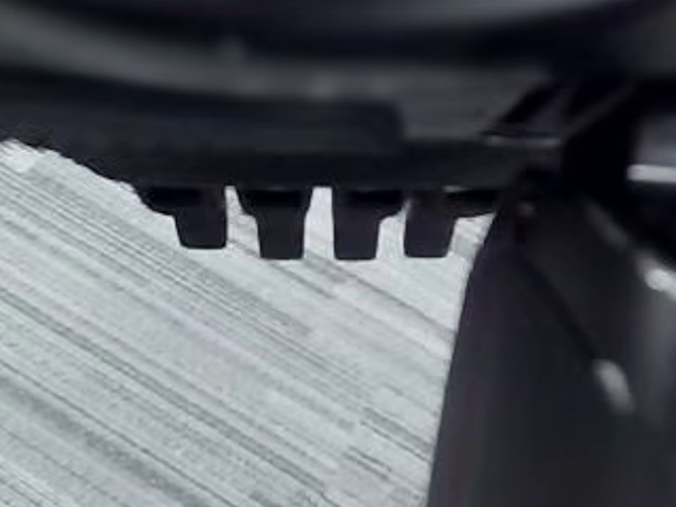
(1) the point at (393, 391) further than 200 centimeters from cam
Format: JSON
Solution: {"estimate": false}
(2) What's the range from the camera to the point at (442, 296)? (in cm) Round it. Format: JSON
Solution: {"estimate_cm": 78}
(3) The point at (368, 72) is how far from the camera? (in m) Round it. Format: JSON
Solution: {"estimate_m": 0.05}
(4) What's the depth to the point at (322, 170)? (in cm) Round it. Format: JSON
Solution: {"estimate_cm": 8}
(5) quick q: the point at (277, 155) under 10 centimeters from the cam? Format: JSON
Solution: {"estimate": true}
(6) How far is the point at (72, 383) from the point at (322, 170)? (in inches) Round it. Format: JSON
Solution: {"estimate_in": 24}
